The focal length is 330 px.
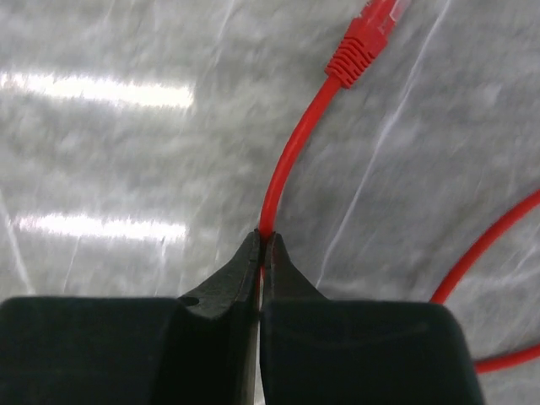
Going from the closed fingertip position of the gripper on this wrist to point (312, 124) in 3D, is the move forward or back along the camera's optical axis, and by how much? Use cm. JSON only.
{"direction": "back", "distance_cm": 2.2}

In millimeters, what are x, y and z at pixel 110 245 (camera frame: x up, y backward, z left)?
(-20, -148, 74)

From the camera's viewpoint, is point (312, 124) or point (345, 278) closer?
point (312, 124)

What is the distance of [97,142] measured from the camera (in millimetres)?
134

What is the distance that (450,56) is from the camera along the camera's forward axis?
0.13 m

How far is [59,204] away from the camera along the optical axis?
141 millimetres

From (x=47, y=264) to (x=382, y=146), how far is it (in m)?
0.16

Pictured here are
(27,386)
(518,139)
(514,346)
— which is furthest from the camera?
(514,346)

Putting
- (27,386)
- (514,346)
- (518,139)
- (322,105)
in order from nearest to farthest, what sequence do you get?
(27,386), (322,105), (518,139), (514,346)

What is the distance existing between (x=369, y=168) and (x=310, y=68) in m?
0.05

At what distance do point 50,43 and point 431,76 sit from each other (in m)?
0.15

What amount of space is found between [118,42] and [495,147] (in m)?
0.16

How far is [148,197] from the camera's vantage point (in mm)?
143

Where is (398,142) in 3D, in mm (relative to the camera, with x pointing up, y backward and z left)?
(25, -143, -53)

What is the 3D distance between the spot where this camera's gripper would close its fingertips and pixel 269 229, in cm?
1.0

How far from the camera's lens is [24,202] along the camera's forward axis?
14.0cm

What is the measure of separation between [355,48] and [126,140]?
0.314ft

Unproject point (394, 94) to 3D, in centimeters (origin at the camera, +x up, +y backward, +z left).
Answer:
(4.4, -13.6, -4.8)

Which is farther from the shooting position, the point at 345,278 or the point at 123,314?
the point at 345,278

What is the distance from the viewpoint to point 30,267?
0.15m

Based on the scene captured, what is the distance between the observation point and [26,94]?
0.13 m

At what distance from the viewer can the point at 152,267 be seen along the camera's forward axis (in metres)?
0.15

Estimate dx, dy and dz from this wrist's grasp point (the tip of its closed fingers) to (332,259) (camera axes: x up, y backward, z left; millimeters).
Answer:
(-10, -9, -32)

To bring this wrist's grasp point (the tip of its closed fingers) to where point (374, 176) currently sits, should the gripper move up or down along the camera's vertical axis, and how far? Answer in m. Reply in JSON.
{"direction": "up", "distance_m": 0.029}

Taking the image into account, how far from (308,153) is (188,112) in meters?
0.05

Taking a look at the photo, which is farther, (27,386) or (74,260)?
(74,260)

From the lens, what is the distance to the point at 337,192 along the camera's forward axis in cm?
14.8
